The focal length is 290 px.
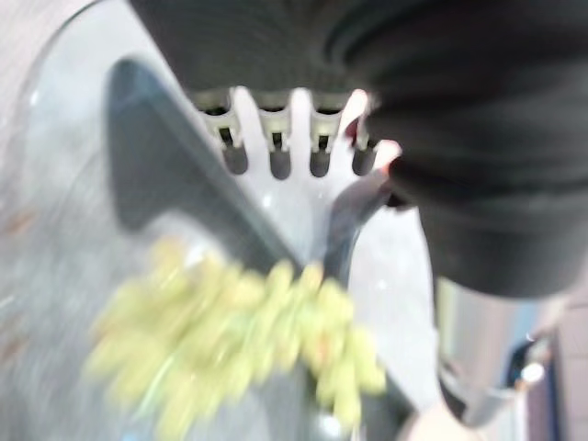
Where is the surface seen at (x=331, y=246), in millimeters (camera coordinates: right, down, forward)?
(40, 13, 376)

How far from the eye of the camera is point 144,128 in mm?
307

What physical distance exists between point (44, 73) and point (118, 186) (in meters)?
0.132

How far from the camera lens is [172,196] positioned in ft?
0.967

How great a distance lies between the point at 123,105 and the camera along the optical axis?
0.304 metres

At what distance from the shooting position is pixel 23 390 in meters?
0.189

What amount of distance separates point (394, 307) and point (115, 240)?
336 millimetres

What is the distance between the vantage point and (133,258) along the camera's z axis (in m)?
0.256

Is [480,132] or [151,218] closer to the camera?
[480,132]

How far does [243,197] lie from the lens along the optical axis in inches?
13.21

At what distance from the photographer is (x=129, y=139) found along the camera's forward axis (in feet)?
0.966

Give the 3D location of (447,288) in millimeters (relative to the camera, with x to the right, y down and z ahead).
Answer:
(50, 17, 97)

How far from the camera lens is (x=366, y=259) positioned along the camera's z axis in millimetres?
403

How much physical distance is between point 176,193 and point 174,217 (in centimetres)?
2.8

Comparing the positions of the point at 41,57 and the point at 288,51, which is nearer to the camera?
the point at 288,51

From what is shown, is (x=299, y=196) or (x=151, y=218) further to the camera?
(x=299, y=196)

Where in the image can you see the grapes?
(230,340)

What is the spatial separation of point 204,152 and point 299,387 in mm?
269
